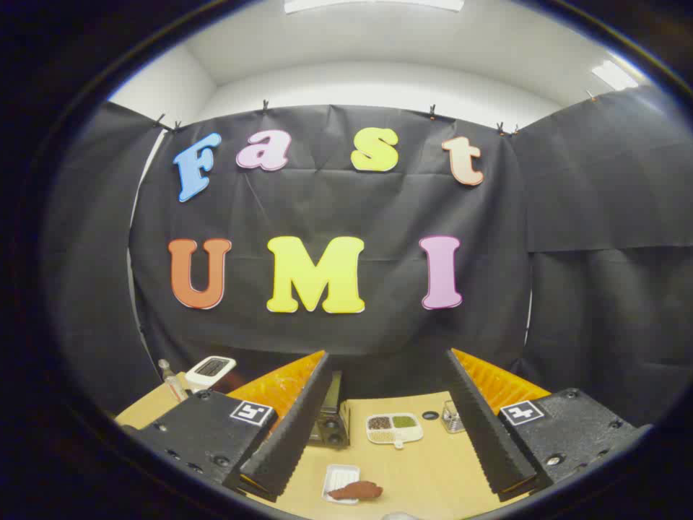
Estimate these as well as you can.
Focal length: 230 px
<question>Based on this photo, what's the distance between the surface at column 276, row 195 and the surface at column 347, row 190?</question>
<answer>11.1 in</answer>
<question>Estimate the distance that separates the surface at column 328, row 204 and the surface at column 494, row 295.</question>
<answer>29.8 in</answer>
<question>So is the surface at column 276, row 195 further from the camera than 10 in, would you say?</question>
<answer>Yep</answer>
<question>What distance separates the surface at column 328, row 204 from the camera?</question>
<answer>33.6 in</answer>
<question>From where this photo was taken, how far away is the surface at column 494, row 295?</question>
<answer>29.9 in</answer>
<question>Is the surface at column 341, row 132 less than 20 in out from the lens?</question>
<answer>Nope</answer>
